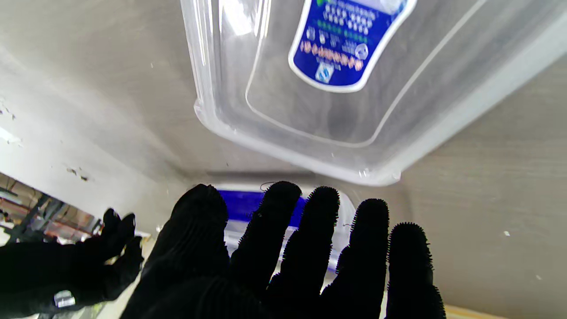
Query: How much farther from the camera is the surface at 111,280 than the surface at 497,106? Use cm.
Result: 14.8 cm.
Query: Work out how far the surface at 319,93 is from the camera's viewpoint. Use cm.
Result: 13.7 cm.
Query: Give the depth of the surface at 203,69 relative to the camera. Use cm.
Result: 14.7 cm.
